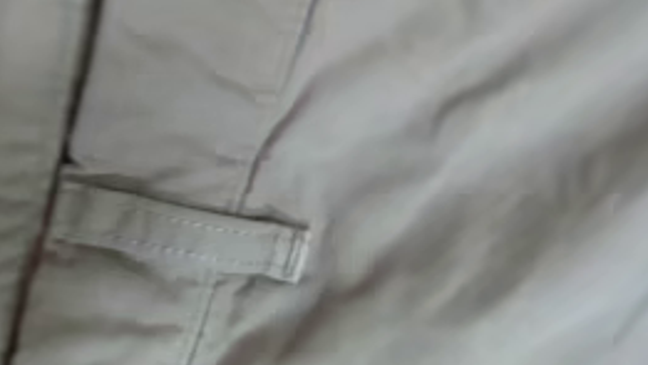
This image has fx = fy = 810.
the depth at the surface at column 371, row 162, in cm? Roughly 19.0 cm.
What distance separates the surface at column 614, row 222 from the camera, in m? Somewhere near 0.222 m.
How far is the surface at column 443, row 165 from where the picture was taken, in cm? 19.8 cm from the camera.
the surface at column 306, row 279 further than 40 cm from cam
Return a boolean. False
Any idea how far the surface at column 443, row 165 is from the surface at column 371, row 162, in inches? Straight line: 0.7 in.
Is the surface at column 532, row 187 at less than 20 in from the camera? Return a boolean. True
